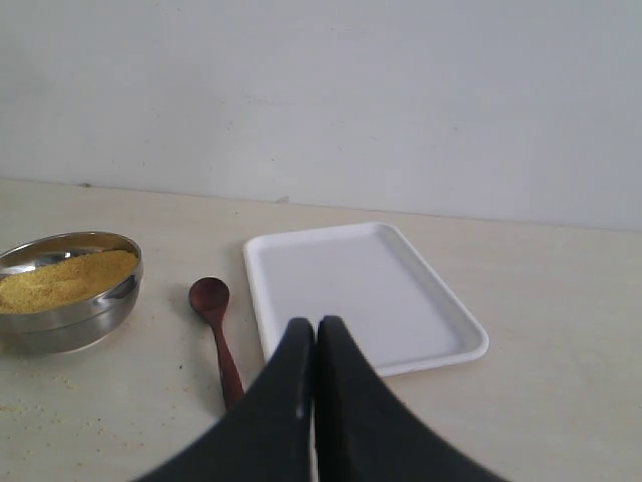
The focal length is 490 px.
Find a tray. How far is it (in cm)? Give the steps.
Pixel: (359, 273)
Opposite edges: (256, 313), (450, 290)
Apparent size = √((450 - 256)² + (313 - 290)²) = 195 px
True size ≈ 20.1 cm
Depth = focal length × true size / apparent size = 490 × 20.1 / 195 = 50.5 cm
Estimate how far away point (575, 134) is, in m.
0.606
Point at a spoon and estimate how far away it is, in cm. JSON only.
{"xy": [208, 293], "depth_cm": 50.5}
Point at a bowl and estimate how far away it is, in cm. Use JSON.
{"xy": [70, 326], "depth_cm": 40.5}
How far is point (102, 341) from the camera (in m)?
0.456
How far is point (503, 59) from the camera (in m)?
0.584
